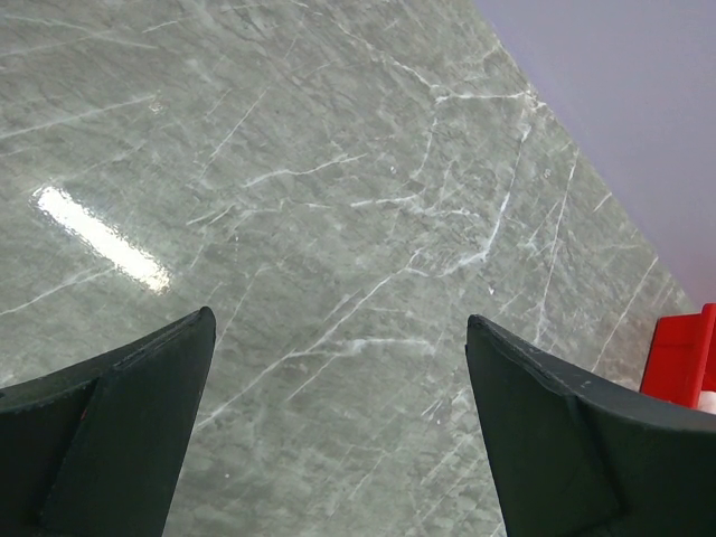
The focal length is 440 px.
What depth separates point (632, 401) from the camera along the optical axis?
0.252ft

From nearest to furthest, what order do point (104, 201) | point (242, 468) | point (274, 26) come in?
point (104, 201)
point (242, 468)
point (274, 26)

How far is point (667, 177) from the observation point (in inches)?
23.46

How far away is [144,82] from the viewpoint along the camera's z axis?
13.07 inches

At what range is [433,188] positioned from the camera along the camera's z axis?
47.0 cm

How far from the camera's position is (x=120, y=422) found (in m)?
0.092

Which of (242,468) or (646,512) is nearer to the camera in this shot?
(646,512)

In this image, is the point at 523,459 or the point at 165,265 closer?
the point at 523,459

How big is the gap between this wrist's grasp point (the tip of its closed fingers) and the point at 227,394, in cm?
22.1

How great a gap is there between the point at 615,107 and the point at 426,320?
15.31 inches

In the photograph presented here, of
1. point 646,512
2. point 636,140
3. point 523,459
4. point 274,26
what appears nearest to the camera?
point 646,512

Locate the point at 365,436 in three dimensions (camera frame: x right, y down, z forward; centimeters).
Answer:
(0.8, 14.8, 39.1)

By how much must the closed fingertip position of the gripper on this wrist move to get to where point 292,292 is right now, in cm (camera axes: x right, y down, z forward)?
(-4.8, 0.0, 22.3)

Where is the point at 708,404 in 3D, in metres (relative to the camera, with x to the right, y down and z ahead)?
(0.497, 0.188, 0.611)

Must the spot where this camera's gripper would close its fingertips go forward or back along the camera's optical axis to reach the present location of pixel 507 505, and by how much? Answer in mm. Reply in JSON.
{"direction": "back", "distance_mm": 40}

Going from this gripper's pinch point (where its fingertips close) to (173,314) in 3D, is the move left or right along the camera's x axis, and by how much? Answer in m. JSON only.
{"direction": "left", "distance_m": 0.129}

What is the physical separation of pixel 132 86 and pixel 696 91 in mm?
590

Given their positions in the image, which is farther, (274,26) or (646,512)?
(274,26)

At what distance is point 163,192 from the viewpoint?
0.329 metres

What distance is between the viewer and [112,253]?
307mm

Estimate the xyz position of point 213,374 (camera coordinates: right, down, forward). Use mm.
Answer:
(-109, 78, 331)

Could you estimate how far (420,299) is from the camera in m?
0.441

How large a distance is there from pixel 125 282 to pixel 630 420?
32.0 centimetres

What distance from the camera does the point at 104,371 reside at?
0.091 metres

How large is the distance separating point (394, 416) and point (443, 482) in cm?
9.0

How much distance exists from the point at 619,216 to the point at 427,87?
0.383 metres

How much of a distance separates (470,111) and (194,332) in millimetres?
474
